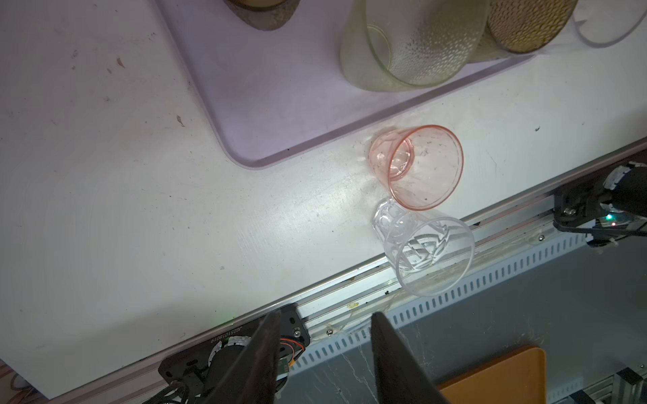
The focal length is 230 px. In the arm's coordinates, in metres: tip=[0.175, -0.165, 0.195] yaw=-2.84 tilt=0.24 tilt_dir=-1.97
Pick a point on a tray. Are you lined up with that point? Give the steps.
Tray: pixel (281, 103)
Where the gripper would land: (297, 198)
Offset right in the image ≈ -0.013 m
Offset up in the image ≈ 0.099 m
Image right, in the arm's axes = (cos(yaw), sin(yaw)) = (cos(-2.84), sin(-2.84)) = (-0.955, -0.297)
Image up, in the arm's axes = (-sin(yaw), cos(yaw)) = (0.297, -0.955)
Move = offset right · image right + offset up · image up = -0.013 · (-0.955, -0.297) + 0.099 · (0.297, -0.955) = (0.042, -0.091) m
Target = tip + move = (0.175, -0.165) + (0.042, -0.091) = (0.217, -0.256) m
Distance to move = √(0.042² + (-0.091)²) = 0.100 m
Lined up (within 0.02 m)? 0.100 ≥ 0.02, so no
